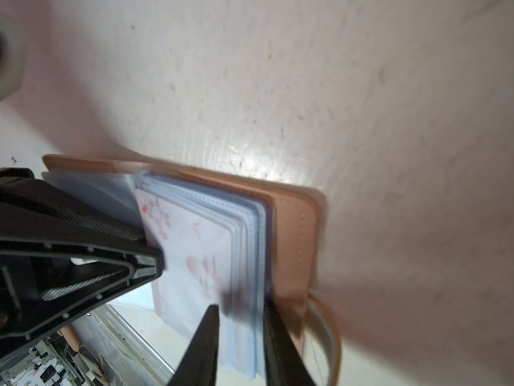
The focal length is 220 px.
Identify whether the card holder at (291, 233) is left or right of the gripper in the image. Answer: That's right.
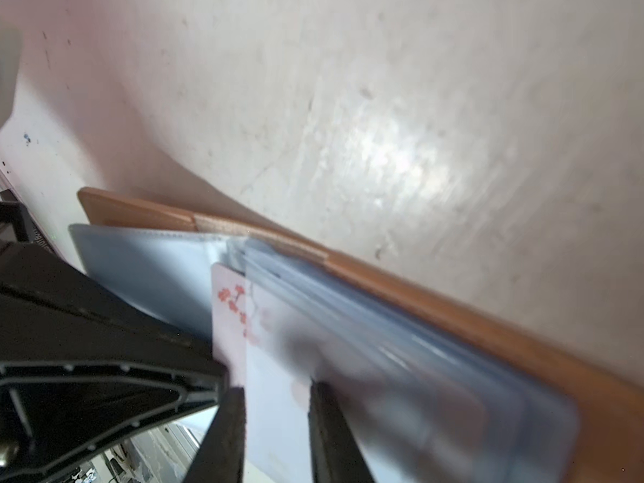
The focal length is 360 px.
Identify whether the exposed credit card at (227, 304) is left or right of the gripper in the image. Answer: That's left.
